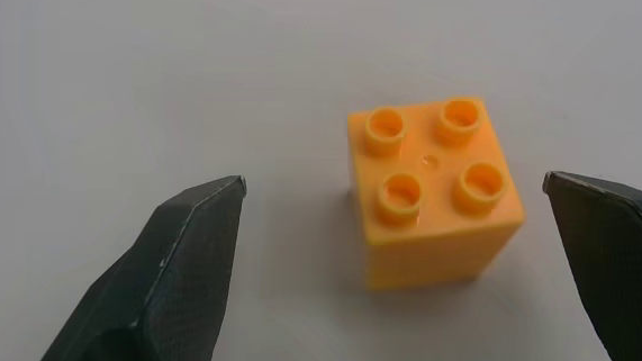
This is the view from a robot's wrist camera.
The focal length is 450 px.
From the image, the width of the orange-yellow brick is estimated at 30 mm.
